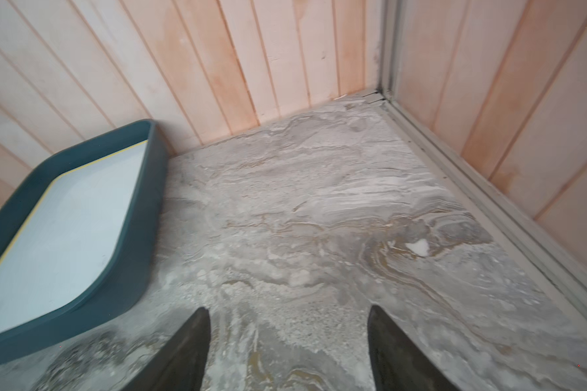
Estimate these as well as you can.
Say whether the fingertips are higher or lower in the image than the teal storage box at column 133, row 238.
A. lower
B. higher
A

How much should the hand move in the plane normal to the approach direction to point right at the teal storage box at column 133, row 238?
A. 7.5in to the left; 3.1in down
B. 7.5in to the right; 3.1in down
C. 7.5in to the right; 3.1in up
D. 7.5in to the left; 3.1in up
A

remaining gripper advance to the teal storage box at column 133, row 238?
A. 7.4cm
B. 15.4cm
B

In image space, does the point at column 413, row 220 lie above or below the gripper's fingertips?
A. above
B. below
A

